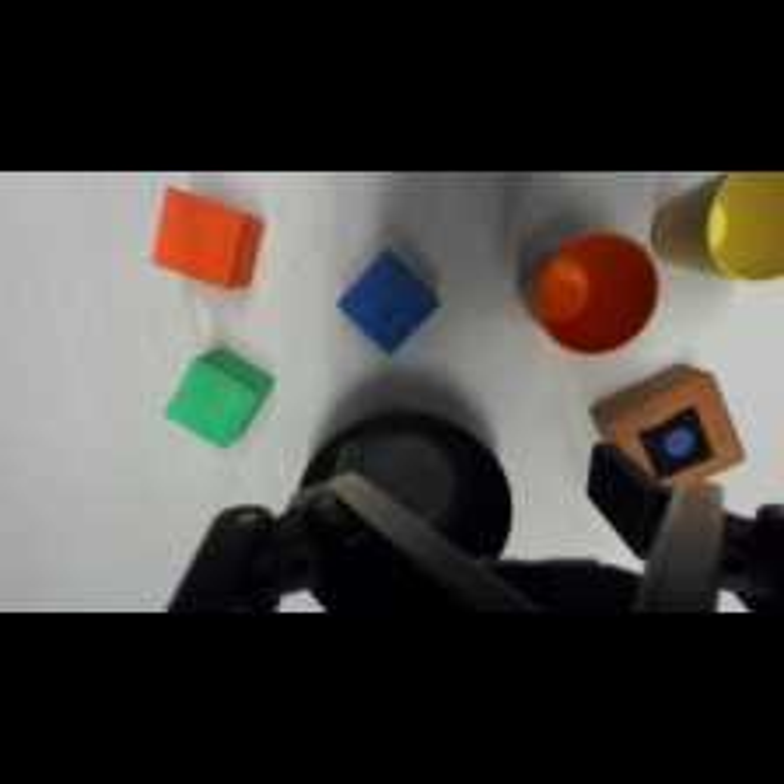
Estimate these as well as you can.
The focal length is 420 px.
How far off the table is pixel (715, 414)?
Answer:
It's 46 mm up.
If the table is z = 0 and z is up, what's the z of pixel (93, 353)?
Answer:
It's 0 mm up.
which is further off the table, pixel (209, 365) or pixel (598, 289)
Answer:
It's pixel (209, 365).
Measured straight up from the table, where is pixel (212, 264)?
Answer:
It's 48 mm up.
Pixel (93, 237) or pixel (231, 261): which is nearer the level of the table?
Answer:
Pixel (93, 237) is lower.
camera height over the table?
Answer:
It's 363 mm up.
